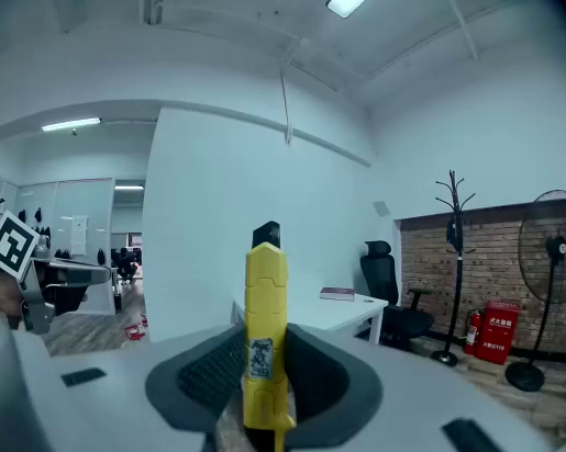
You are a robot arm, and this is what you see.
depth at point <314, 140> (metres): 1.6
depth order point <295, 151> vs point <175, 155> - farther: point <295, 151>
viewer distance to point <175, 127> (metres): 1.0
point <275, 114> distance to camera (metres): 1.4
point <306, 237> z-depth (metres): 1.4
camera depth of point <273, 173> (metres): 1.3
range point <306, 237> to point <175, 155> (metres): 1.2
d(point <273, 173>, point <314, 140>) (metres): 0.7
